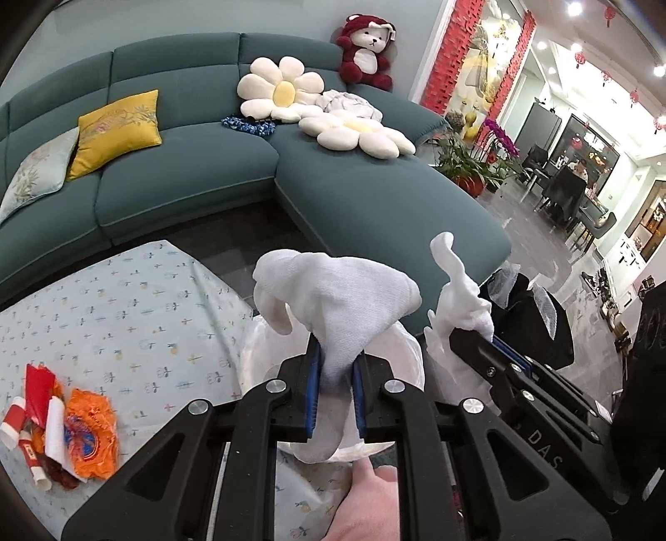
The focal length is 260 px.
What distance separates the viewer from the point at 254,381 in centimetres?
28.2

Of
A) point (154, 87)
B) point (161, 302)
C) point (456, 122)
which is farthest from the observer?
point (456, 122)

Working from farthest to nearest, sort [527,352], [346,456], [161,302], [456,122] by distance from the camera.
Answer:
[456,122], [527,352], [161,302], [346,456]

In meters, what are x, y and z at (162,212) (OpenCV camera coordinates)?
(-0.565, -0.194, 0.696)

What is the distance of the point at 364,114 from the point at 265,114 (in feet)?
1.742

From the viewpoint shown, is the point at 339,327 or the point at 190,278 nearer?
the point at 339,327

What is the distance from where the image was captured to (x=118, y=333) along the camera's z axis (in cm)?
28.2

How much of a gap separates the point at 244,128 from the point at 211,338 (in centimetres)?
91.9

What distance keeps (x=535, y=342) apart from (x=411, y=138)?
1153mm

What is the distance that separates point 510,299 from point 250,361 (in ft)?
3.248

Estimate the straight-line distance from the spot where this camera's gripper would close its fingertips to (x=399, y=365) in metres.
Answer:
0.287

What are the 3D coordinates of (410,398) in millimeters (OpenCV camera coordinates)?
(24, 39, 70)

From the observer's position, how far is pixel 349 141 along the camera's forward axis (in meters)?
0.870

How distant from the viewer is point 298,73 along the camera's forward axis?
1.112 meters

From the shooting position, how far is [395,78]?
137.2 cm

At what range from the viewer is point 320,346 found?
99 millimetres

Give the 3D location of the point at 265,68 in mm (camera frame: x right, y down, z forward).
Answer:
(-354, -1045, 991)

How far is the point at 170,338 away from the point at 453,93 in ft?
7.240

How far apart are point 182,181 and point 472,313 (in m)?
0.862

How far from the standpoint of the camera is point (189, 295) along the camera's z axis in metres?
0.364

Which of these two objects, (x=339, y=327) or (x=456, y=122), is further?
(x=456, y=122)

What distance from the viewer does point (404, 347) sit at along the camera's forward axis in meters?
0.372

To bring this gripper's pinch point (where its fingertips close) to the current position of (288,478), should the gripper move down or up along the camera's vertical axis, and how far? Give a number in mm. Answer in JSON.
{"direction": "down", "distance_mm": 213}

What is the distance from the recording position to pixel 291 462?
25.1cm

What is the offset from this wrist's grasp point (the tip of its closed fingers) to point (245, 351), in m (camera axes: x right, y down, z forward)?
(-0.112, 0.068, 0.169)

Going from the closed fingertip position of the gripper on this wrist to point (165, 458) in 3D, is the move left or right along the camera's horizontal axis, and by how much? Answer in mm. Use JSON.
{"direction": "left", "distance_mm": 45}

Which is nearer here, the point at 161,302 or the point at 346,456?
the point at 346,456
